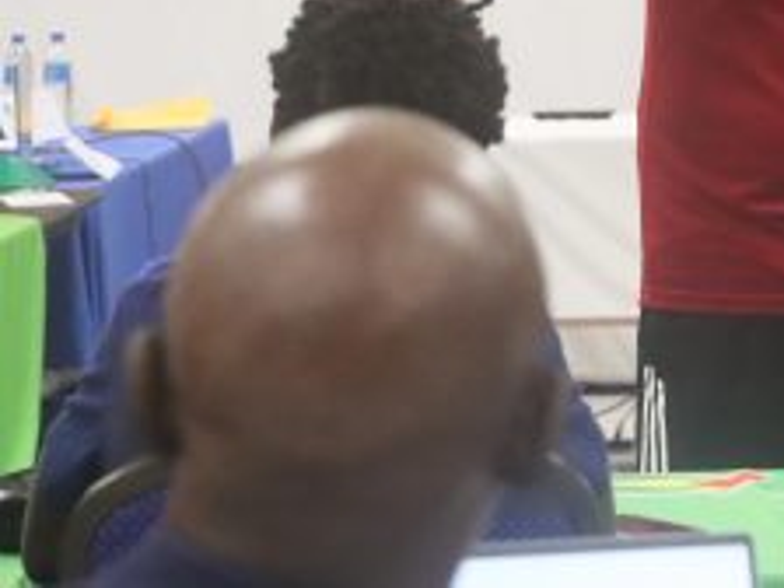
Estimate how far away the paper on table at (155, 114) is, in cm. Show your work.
Opposite edges: (94, 121), (215, 110)
Actual size ≈ 25.7 cm
Size in the image = √((215 - 94)² + (121 - 110)²) = 121 px
Focal length ≈ 4010 px
Depth = focal length · actual size / size in the image = 4010 · 25.7 / 121 = 851.7 cm
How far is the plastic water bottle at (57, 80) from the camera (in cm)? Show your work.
Opposite edges: (58, 30), (58, 131)
Actual size ≈ 20.5 cm
Size in the image = 131 - 30 = 101 px
Depth = focal length · actual size / size in the image = 4010 · 20.5 / 101 = 813.9 cm
